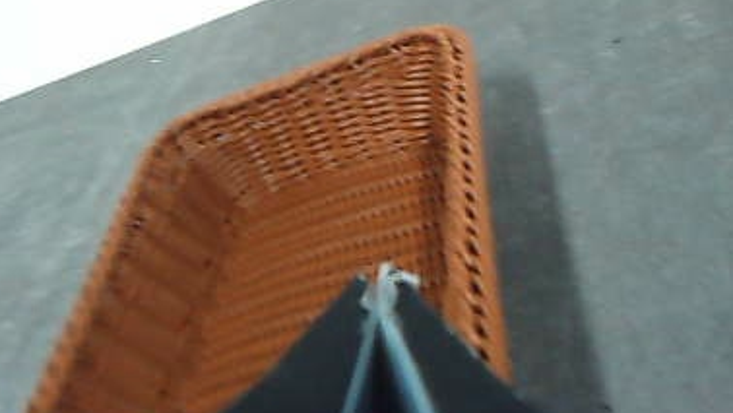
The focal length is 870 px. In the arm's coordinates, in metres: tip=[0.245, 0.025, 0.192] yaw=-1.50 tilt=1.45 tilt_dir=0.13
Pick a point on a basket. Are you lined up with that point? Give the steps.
Basket: at (274, 227)
Going straight down, the gripper lands: below the picture
Error right in the picture ~ -0.129 m
Error up in the picture ~ 0.288 m
Picture right, in the arm's axes = (cos(yaw), sin(yaw)) = (cos(-1.50), sin(-1.50)) = (0.071, -0.997)
Picture up, in the arm's axes = (-sin(yaw), cos(yaw)) = (0.997, 0.071)
Move = error right * picture right + error up * picture up = -0.129 * (0.071, -0.997) + 0.288 * (0.997, 0.071) = (0.278, 0.149) m
Goal = tip + move = (0.245, 0.025) + (0.278, 0.149) = (0.523, 0.174) m
Length of the move = sqrt(0.278**2 + 0.149**2) = 0.315 m
Lined up (within 0.02 m)? 0.315 >= 0.02, so no
